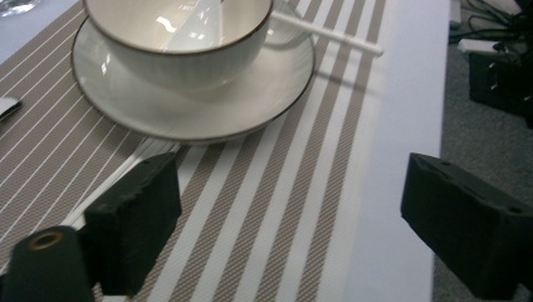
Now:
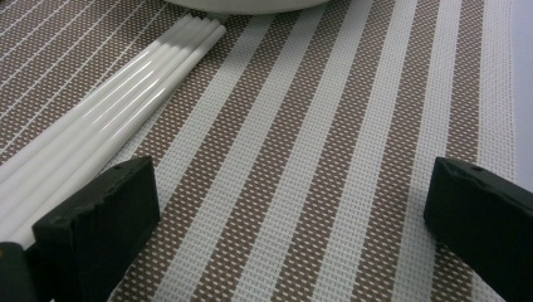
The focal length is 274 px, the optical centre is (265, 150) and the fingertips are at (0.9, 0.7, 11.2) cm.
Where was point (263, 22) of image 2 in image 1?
[200, 148]
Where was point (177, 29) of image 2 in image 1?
[145, 147]
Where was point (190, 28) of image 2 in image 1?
[153, 146]
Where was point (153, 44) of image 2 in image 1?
[131, 156]
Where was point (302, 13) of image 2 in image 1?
[226, 145]
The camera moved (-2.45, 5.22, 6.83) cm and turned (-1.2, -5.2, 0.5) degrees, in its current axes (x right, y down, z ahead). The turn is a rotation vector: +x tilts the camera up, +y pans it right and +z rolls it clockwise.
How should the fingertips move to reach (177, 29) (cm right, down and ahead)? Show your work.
In image 1: (145, 147)
Lens distortion: small
Corrected for the turn = (145, 147) rotated by (1.2, 5.2, -0.5) degrees = (173, 142)
Parallax in y = 142 - 29 = 113 px
Pixels from centre = 142 - 150 = -8 px
Depth = (focal length · move down - pixels from centre · move ahead) / parallax = (274 · 5.22 - (-8) · 6.83) / 113 = (1430.28 - (-54.64)) / 113 = 1484.92 / 113 = 13.1 cm
Right of the camera = (x - centre x) · depth / focal length = (177 - 265) · 13.1 / 274 = -4.2 cm
Down from the camera = (y - centre y) · depth / focal length = (29 - 150) · 13.1 / 274 = -5.8 cm
Offset = (right, down, depth) - fingertips = (-4.2, -5.8, 13.1) - (0.9, 0.7, 11.2) = (-5.1, -6.5, 1.9) cm
Would closing now pinch that exact spot? no
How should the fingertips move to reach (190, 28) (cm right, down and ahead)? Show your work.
In image 1: (153, 146)
Lens distortion: small
Corrected for the turn = (153, 146) rotated by (1.2, 5.2, -0.5) degrees = (181, 141)
Parallax in y = 141 - 28 = 113 px
Pixels from centre = 141 - 150 = -9 px
Depth = (focal length · move down - pixels from centre · move ahead) / parallax = (274 · 5.22 - (-9) · 6.83) / 113 = (1430.28 - (-61.47)) / 113 = 1491.75 / 113 = 13.2 cm
Right of the camera = (x - centre x) · depth / focal length = (190 - 265) · 13.2 / 274 = -3.6 cm
Down from the camera = (y - centre y) · depth / focal length = (28 - 150) · 13.2 / 274 = -5.9 cm
Offset = (right, down, depth) - fingertips = (-3.6, -5.9, 13.2) - (0.9, 0.7, 11.2) = (-4.5, -6.6, 2.0) cm
Would closing now pinch that exact spot? no
